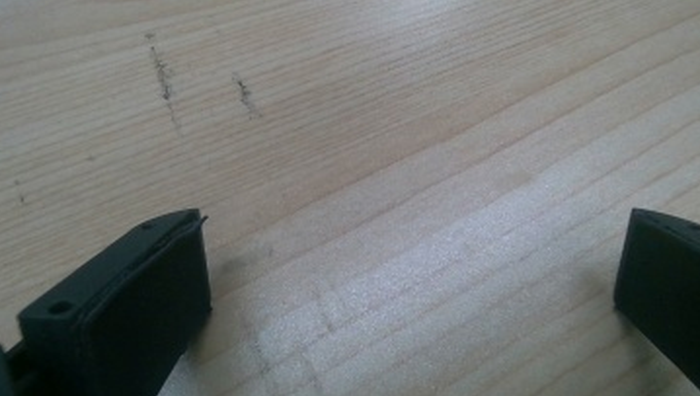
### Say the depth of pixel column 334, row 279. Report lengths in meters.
0.099 m

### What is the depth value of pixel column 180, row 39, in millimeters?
136 mm

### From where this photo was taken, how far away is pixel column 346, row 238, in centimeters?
10.4 cm

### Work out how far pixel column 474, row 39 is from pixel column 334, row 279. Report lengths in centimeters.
8.7 cm

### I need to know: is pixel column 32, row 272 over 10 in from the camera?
no

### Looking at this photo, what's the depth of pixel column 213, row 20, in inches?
5.5 in

